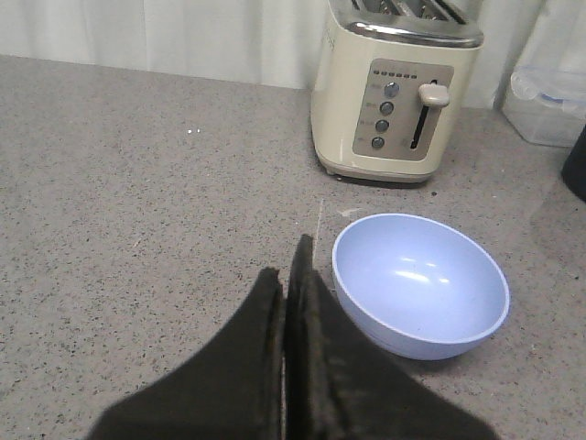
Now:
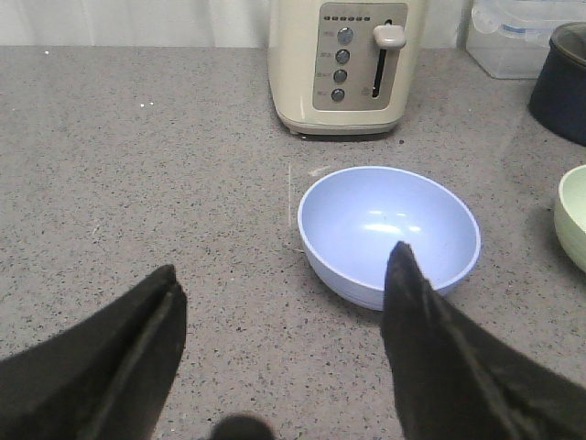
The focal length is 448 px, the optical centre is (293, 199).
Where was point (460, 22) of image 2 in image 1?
[498, 85]
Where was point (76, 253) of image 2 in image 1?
[116, 263]
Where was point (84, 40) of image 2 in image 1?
[141, 65]
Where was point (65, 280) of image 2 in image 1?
[104, 288]
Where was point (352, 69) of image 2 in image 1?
[394, 120]
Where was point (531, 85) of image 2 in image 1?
[565, 153]
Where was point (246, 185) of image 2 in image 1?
[281, 218]
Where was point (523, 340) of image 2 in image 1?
[543, 405]
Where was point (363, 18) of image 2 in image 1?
[410, 76]
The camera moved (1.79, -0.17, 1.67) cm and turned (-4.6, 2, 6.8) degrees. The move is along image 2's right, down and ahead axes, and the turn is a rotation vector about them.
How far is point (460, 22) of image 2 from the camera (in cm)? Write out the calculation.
Same point in image 1: (498, 85)
Lens distortion: small
Corrected for the turn = (498, 85) rotated by (4.6, -2, -6.8) degrees = (467, 25)
Parallax in x = 467 - 460 = 7 px, too small to triangulate
Estimated depth ~ 70.5 cm
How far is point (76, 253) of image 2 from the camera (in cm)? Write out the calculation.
Same point in image 1: (116, 263)
Lens distortion: small
Corrected for the turn = (116, 263) rotated by (4.6, -2, -6.8) degrees = (106, 249)
Parallax in x = 106 - 76 = 30 px
Pixels from centre = 106 - 293 = -187 px
Depth = (focal length * move right - pixels from centre * move ahead) / parallax = (448 * 1.79 - (-187) * 1.67) / 30 = (801.92 - (-312.29)) / 30 = 1114.21 / 30 = 37.1 cm
